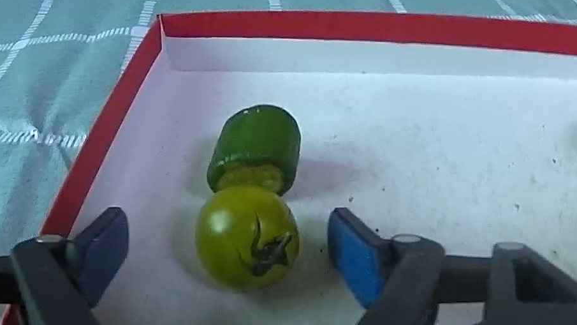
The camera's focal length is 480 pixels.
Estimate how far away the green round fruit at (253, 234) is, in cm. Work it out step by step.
Actual size ≈ 3.2 cm
Endpoints: (195, 245), (296, 227)
Apparent size = √((296 − 195)² + (245 − 227)²) = 103 px
Distance = focal length × actual size ÷ apparent size = 480 × 3.2 ÷ 103 = 14.9 cm
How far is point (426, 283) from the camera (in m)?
0.080
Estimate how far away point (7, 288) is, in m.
0.091
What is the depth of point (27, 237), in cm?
17.6
